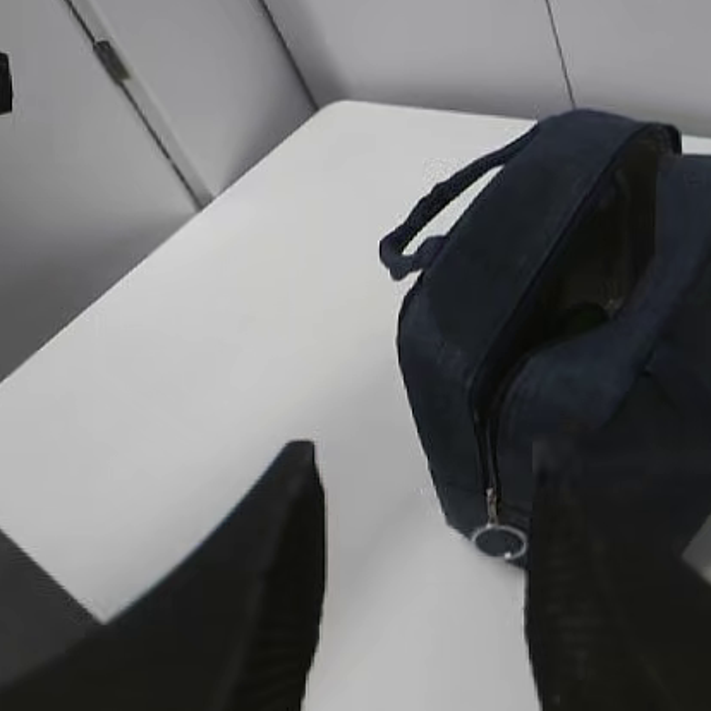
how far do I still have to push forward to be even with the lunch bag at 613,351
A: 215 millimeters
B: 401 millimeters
A
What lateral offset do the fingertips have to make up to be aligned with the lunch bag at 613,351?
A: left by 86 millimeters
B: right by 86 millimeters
B
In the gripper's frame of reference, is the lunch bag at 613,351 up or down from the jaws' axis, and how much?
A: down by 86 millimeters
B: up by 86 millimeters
A
